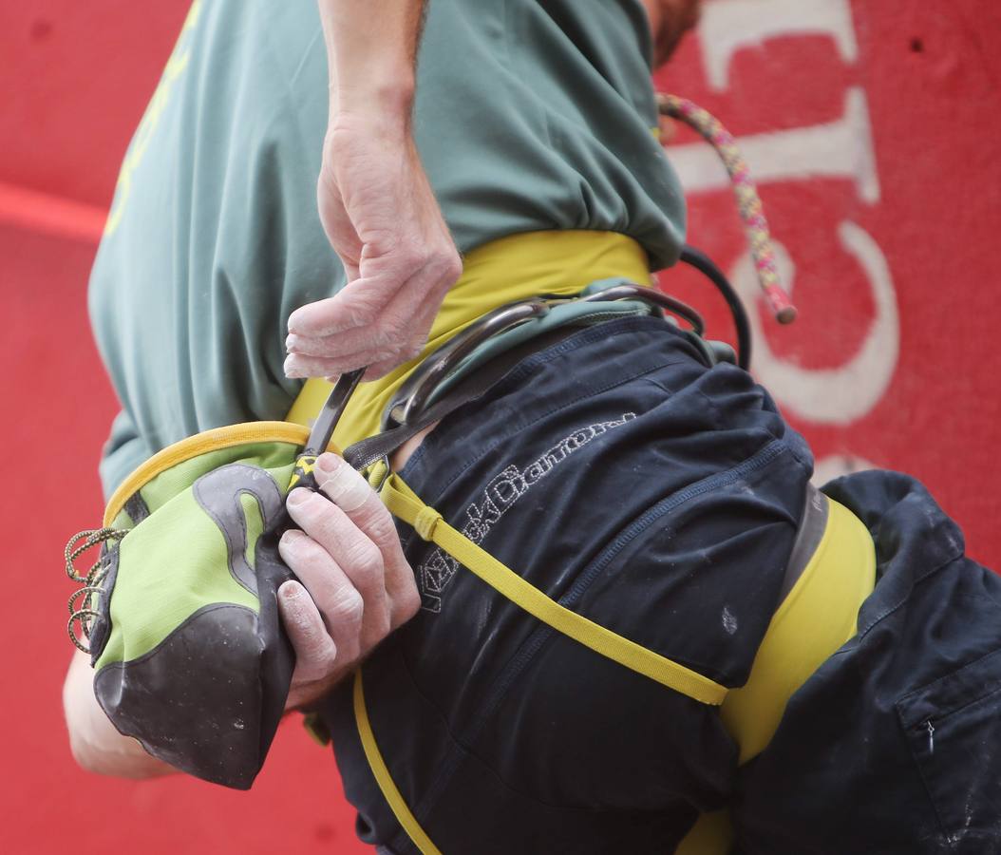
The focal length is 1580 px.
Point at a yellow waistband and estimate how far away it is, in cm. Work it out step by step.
Pixel: (482, 296)
Opposite edges: (299, 423), (617, 234)
Size in pixels = sqrt((617 - 299)**2 + (423 - 234)**2) = 370 px
True size ~ 19.6 cm
Distance = focal length * true size / size in pixels = 1580 * 19.6 / 370 = 83.7 cm
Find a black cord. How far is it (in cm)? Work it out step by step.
Pixel: (727, 295)
Opposite edges: (686, 243), (749, 365)
Size in pixels = sqrt((749 - 686)**2 + (365 - 243)**2) = 137 px
True size ~ 8.9 cm
Distance = focal length * true size / size in pixels = 1580 * 8.9 / 137 = 102.6 cm
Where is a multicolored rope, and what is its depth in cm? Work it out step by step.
Pixel: (743, 198)
Opposite edges: (674, 95), (795, 317)
Size in pixels = sqrt((795 - 674)**2 + (317 - 95)**2) = 253 px
True size ~ 17.4 cm
Distance = focal length * true size / size in pixels = 1580 * 17.4 / 253 = 108.7 cm
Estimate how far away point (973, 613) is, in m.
0.778
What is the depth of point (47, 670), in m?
1.394
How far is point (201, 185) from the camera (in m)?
0.866
